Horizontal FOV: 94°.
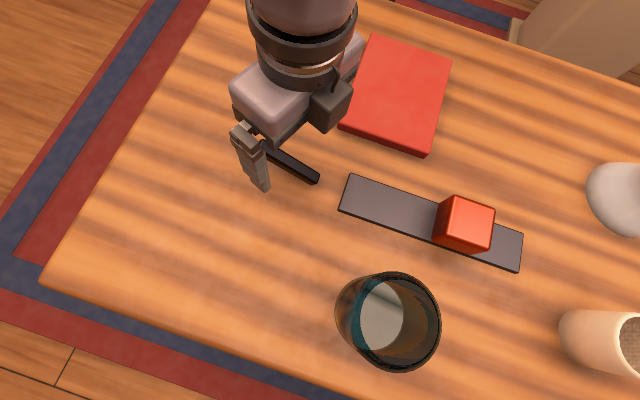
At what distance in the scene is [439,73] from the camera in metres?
0.473

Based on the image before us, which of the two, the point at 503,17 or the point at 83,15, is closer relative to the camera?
the point at 83,15

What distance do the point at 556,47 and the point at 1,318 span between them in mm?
2212

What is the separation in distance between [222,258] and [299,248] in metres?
0.098

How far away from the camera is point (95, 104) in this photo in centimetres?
119.7

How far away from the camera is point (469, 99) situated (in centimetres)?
49.1

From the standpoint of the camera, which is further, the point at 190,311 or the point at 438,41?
the point at 438,41

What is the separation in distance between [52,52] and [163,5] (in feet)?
1.654

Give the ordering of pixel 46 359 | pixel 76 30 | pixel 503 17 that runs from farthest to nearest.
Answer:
1. pixel 503 17
2. pixel 76 30
3. pixel 46 359

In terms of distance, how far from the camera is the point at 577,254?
1.406 feet

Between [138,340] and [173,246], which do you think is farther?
[138,340]

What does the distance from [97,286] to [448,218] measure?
433 millimetres

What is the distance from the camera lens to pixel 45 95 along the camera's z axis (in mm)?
1217

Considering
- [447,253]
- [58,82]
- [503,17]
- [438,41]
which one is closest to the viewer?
[447,253]

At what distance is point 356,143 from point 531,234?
0.927 feet

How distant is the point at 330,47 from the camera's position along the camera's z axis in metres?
0.181

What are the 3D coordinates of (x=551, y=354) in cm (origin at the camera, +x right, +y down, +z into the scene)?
(29.6, 19.8, 38.5)

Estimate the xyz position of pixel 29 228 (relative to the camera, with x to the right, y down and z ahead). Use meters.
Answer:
(-1.009, 0.099, 1.046)

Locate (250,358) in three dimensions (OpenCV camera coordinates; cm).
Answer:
(-8.2, 18.6, 35.4)

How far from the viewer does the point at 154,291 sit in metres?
0.364

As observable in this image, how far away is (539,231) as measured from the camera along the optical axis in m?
0.434

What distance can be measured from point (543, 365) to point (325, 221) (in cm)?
33.0

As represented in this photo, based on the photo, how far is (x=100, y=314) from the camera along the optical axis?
3.224 ft
